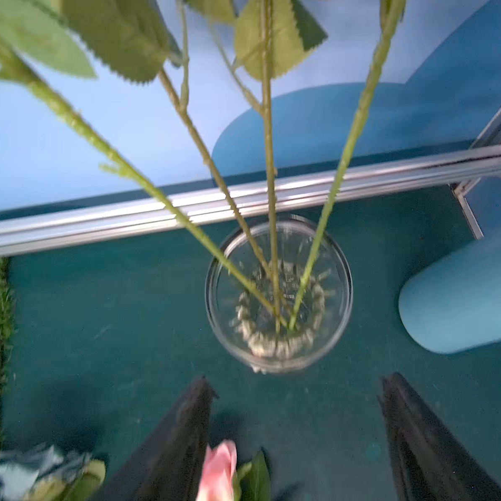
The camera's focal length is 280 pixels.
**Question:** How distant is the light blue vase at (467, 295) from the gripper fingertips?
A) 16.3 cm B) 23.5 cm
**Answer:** B

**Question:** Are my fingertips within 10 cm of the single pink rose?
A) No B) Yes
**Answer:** A

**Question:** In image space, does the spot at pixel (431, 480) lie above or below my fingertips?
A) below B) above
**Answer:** A

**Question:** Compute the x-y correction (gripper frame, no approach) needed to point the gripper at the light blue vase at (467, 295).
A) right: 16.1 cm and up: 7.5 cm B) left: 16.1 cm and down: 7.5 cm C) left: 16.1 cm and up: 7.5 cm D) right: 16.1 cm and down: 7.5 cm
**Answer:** D

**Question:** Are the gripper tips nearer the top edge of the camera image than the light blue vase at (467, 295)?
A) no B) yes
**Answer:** A

